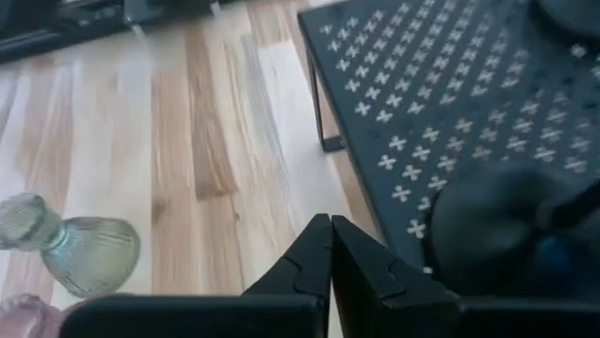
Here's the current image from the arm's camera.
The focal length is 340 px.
Estimate the distance between the camera and point (x=251, y=195).
Its depth is about 30.7 cm.
Estimate the distance between the camera and point (x=103, y=277).
Its depth is about 27.0 cm.
Estimate the distance between the camera and point (x=305, y=154).
Its depth is about 32.3 cm.
Estimate the distance between the camera and point (x=444, y=73).
Its depth is about 17.2 cm.
Estimate the distance between the camera and point (x=107, y=98).
Its depth is about 39.6 cm.
Estimate the distance between the camera and point (x=32, y=78).
Its depth is about 43.3 cm.
Point (x=452, y=104) — depth?
About 16.1 cm from the camera.
Point (x=251, y=195) is how far from point (x=107, y=98)?
It's about 23.0 cm.
